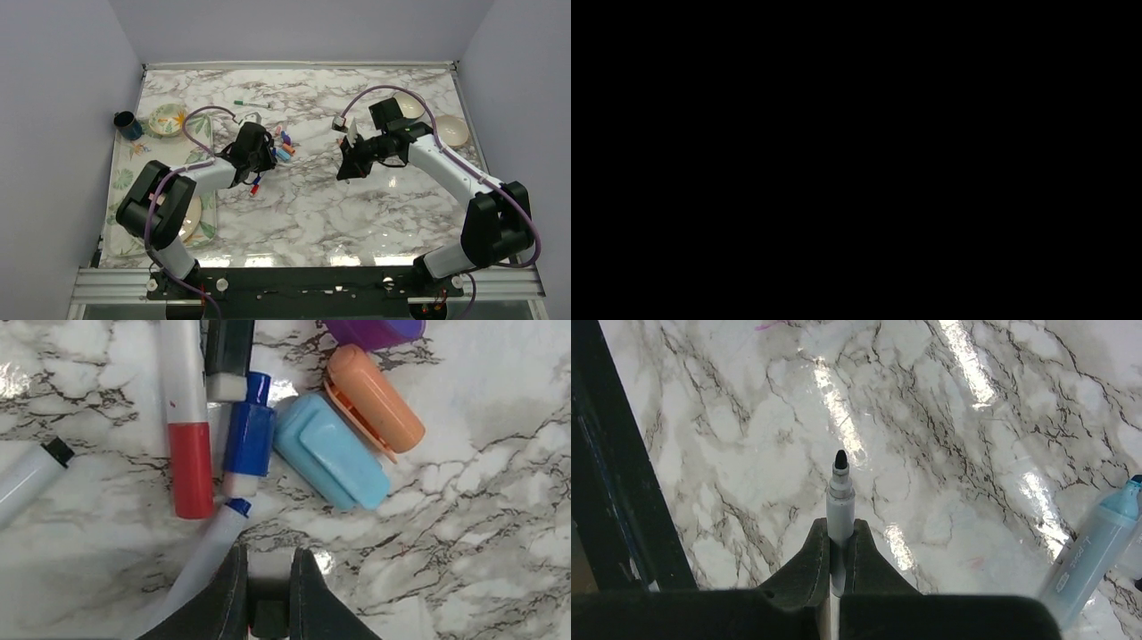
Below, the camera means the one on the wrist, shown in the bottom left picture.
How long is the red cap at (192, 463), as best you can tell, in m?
0.030 metres

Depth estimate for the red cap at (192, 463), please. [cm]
14.8 centimetres

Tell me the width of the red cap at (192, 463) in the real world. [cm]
1.2 centimetres

